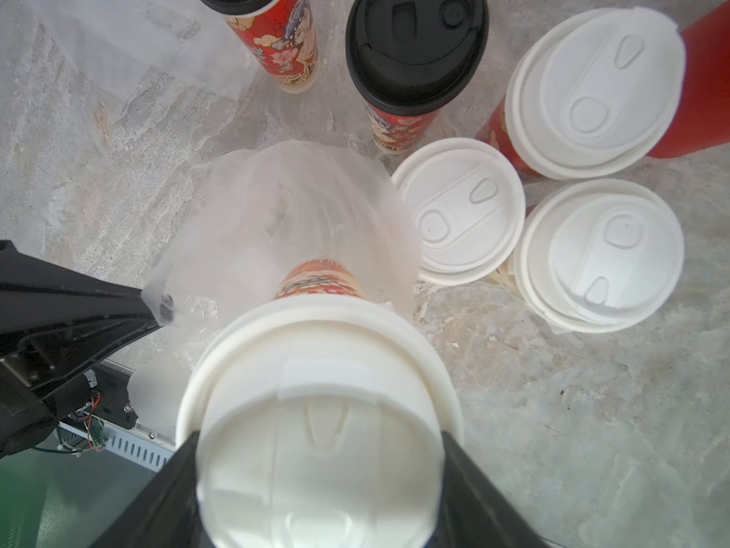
how wide the white lid at pixel (459, 185) is?
2.7 inches
Distance from the white-lidded cup at pixel (594, 266) to the white lid at pixel (459, 185)?
3.6 inches
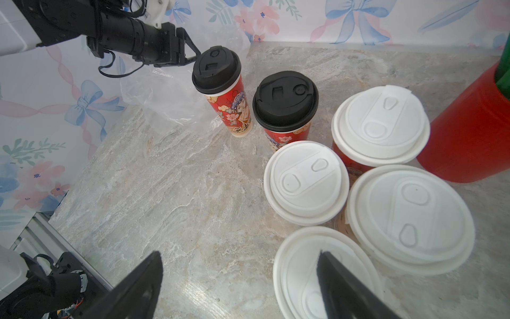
Distance from the white-lidded cup at pixel (409, 219) to the white lid at pixel (305, 174)?
3.6 inches
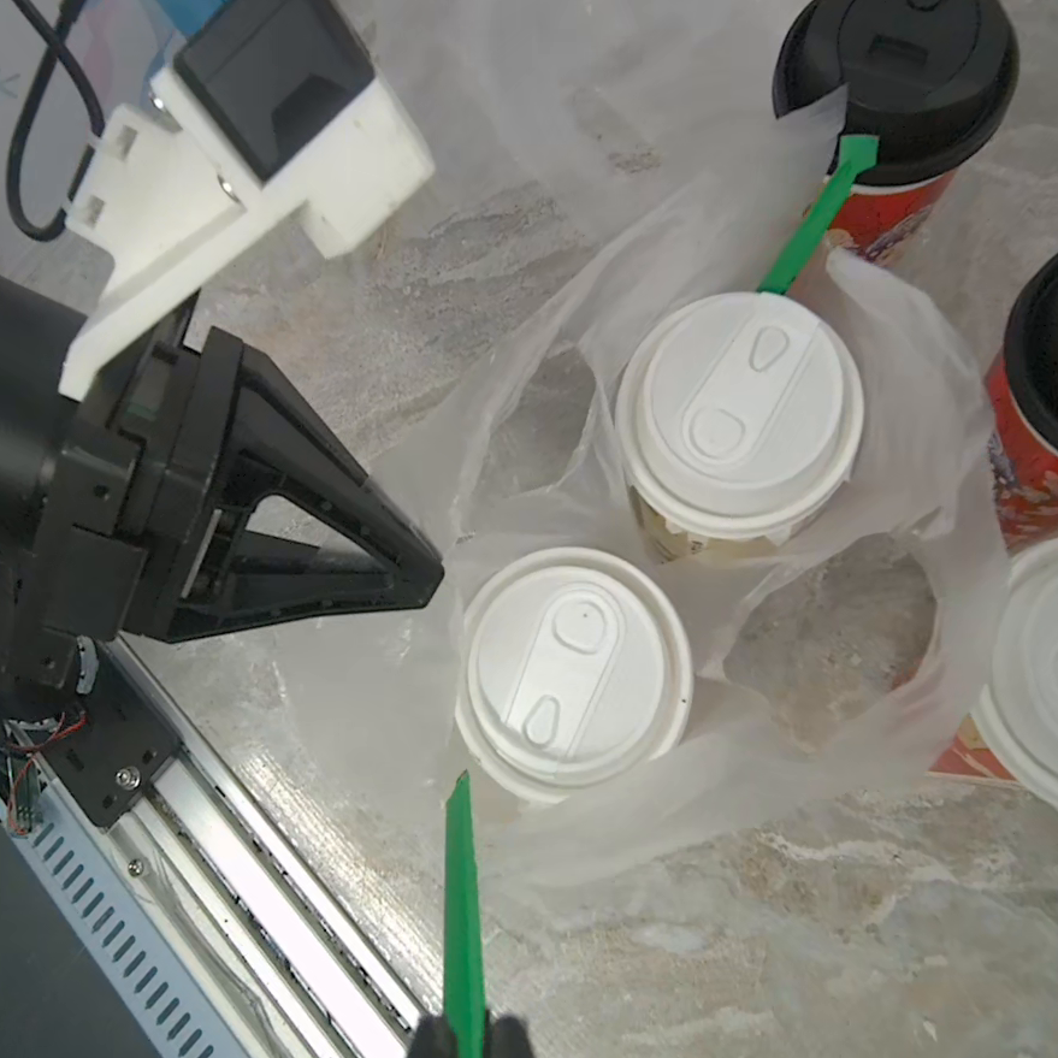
Distance from the white-lidded cup at pixel (574, 695) to the white lid at pixel (743, 408)?
4.6 inches
